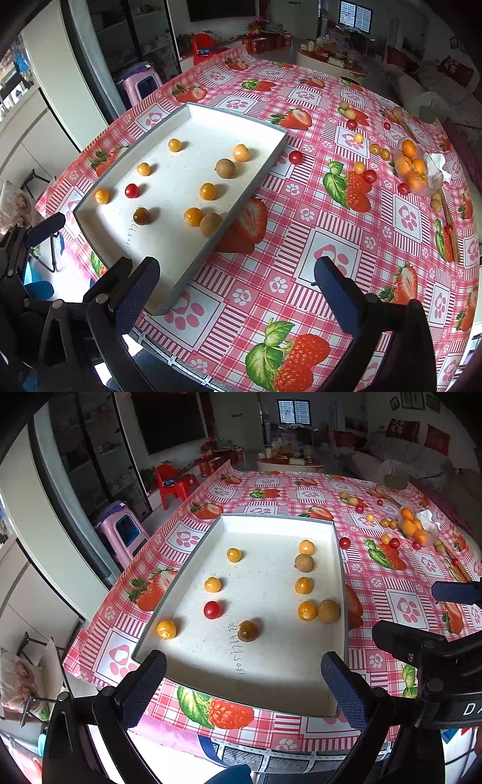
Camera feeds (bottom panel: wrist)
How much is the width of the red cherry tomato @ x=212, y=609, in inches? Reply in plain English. Width-wise, the red cherry tomato @ x=212, y=609 comes in at 0.9 in.
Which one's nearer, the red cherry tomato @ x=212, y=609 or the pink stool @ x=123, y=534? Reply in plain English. Of the red cherry tomato @ x=212, y=609 and the pink stool @ x=123, y=534, the lower depth value goes to the red cherry tomato.
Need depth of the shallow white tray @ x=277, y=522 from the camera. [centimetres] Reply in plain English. The estimated depth of the shallow white tray @ x=277, y=522 from the camera is 30.2 cm.
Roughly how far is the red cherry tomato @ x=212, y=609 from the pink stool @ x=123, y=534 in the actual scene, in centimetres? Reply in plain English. A string stretched from the red cherry tomato @ x=212, y=609 to the pink stool @ x=123, y=534 would measure 137.3 cm.
